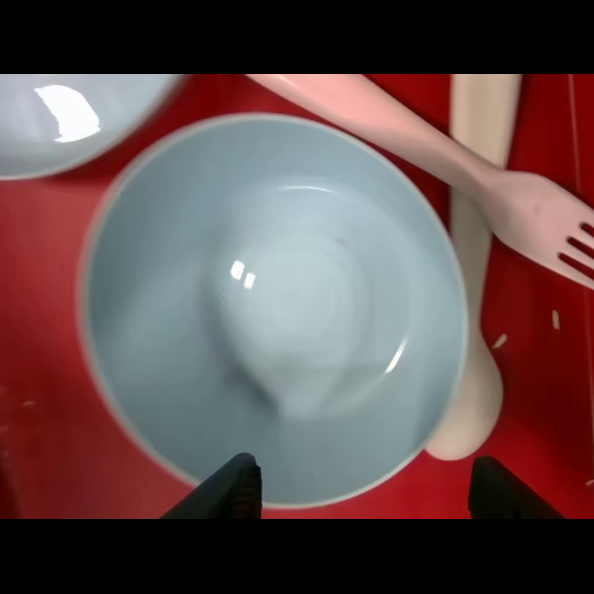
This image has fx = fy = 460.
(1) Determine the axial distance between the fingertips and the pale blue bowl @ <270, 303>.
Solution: 9.5 cm
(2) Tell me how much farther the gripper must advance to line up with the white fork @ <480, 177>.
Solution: 8.7 cm
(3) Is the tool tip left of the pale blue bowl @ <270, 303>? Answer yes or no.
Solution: No
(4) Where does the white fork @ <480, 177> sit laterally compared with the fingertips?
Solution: 3.9 cm right
